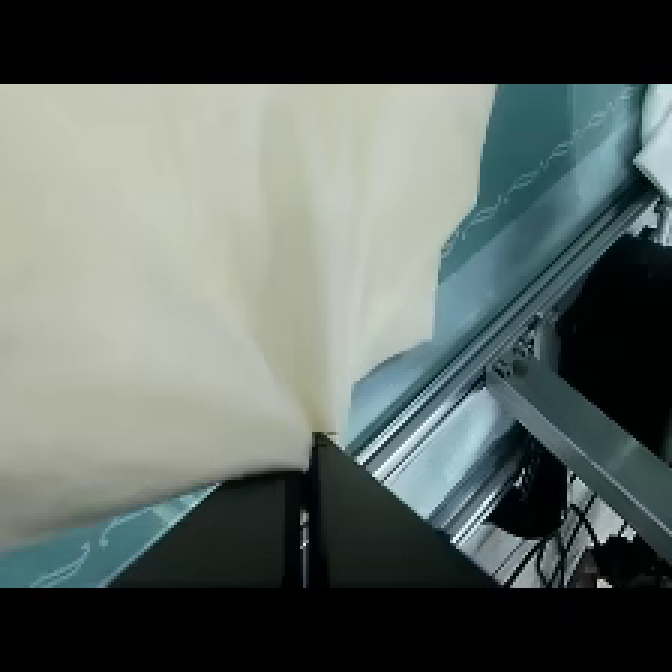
Q1. What's the camera's distance to the spot at pixel (616, 202), in cm?
A1. 43.9 centimetres

Q2. Next, the distance between the spot at pixel (409, 433) and the spot at pixel (79, 544). Measure in cm.
A2. 18.3 centimetres

Q3. What depth does the camera see the spot at pixel (412, 373) at, in cm?
A3. 35.0 centimetres

Q4. The spot at pixel (409, 433) is how far from the camera, in cm?
A4. 36.7 centimetres

Q5. does the spot at pixel (517, 283) sit closer to the lens than the spot at pixel (79, 544) does
Answer yes or no.
A5. no

Q6. Depth estimate for the spot at pixel (301, 160), please. Measure in cm.
A6. 23.2 centimetres

Q7. If I'm looking through this camera, how far away is the spot at pixel (64, 541), in cm?
A7. 23.0 centimetres

